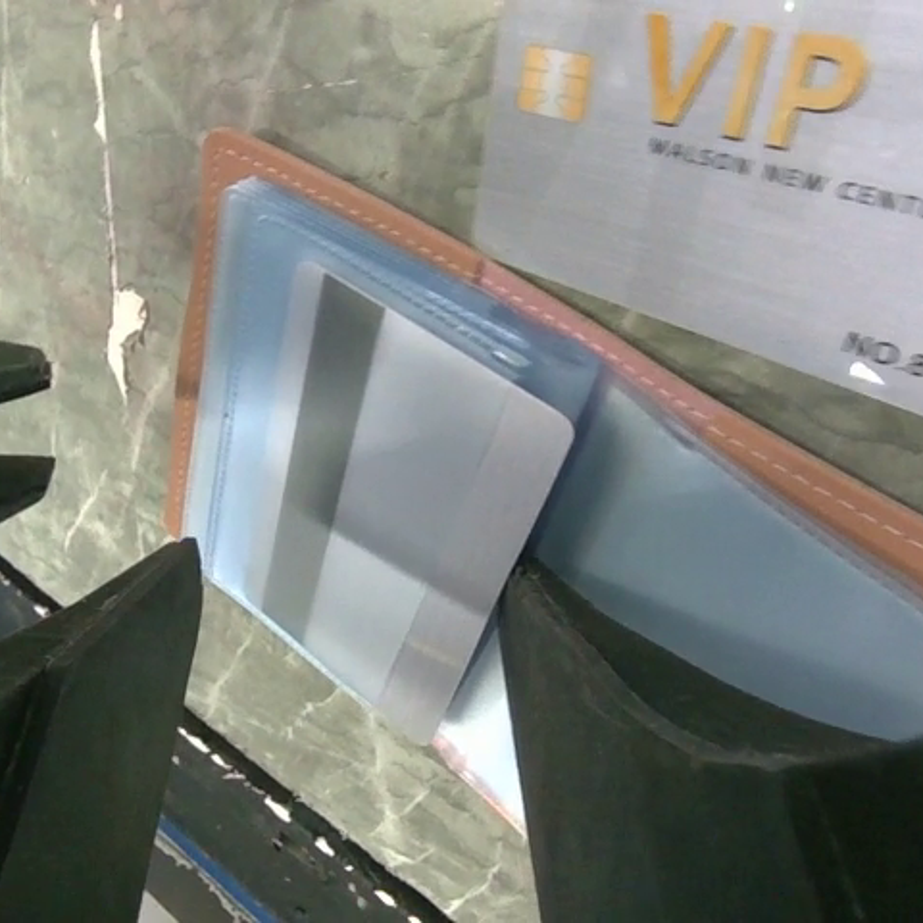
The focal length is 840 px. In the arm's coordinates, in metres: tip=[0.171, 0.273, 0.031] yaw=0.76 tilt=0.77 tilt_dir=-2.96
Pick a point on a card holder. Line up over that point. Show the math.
Card holder: at (741, 577)
Spot straight below the gripper: (382, 538)
Offset right in the picture ≈ 0.061 m
Offset up in the picture ≈ 0.013 m, ignoring height (the point only appears below the landing spot because of the viewpoint)
Picture right, in the arm's axes = (cos(yaw), sin(yaw)) = (cos(0.76), sin(0.76)) = (0.725, 0.689)
Picture up, in the arm's axes = (-sin(yaw), cos(yaw)) = (-0.689, 0.725)
Move = offset right · picture right + offset up · picture up = 0.061 · (0.725, 0.689) + 0.013 · (-0.689, 0.725) = (0.035, 0.051) m
Target = tip + move = (0.171, 0.273) + (0.035, 0.051) = (0.206, 0.324) m
Distance to move = √(0.035² + 0.051²) = 0.062 m
Lined up to begin with (within 0.02 m)? 0.062 ≥ 0.02, so no
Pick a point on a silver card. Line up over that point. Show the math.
Silver card: at (414, 520)
Spot straight below the gripper: (382, 538)
Offset right in the picture ≈ 0.007 m
Offset up in the picture ≈ 0.007 m
Picture right, in the arm's axes = (cos(yaw), sin(yaw)) = (cos(0.76), sin(0.76)) = (0.725, 0.689)
Picture up, in the arm's axes = (-sin(yaw), cos(yaw)) = (-0.689, 0.725)
Move = offset right · picture right + offset up · picture up = 0.007 · (0.725, 0.689) + 0.007 · (-0.689, 0.725) = (0.000, 0.010) m
Target = tip + move = (0.171, 0.273) + (0.000, 0.010) = (0.171, 0.283) m
Distance to move = √(0.000² + 0.010²) = 0.010 m
Lined up to begin with (within 0.02 m)? 0.010 < 0.02, so yes
